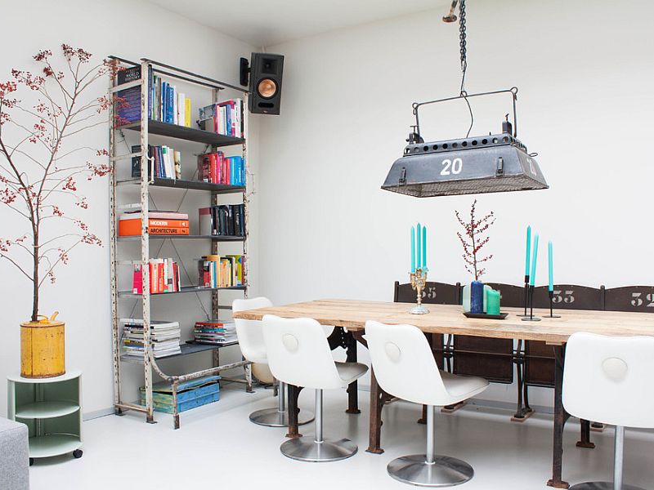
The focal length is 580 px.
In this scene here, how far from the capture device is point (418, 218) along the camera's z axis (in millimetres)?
4834

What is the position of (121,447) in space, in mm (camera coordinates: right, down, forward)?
(-1240, 1226, 3510)

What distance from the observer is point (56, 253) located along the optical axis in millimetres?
3922

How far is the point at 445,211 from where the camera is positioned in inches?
185

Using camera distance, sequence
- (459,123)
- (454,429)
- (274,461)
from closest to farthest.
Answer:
(274,461) → (454,429) → (459,123)

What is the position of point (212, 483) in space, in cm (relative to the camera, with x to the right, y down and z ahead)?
(-58, 121, 296)

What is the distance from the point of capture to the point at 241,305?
404 centimetres

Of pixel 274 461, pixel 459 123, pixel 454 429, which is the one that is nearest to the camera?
pixel 274 461

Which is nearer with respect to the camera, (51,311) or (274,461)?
(274,461)

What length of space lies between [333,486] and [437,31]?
3597 millimetres

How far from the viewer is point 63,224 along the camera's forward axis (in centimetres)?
397

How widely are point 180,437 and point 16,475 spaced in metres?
1.28

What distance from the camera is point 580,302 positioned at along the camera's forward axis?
4001 millimetres

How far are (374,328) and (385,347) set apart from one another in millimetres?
108

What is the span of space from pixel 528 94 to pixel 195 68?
9.08ft

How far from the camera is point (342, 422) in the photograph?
4003mm

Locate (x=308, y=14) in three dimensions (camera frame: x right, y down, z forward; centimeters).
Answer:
(-16, -196, 491)

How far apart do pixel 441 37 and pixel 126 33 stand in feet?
8.14

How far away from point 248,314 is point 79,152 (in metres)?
1.72

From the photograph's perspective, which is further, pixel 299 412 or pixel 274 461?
pixel 299 412

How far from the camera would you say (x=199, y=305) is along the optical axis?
16.4 ft

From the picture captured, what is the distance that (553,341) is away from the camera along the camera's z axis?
266 cm
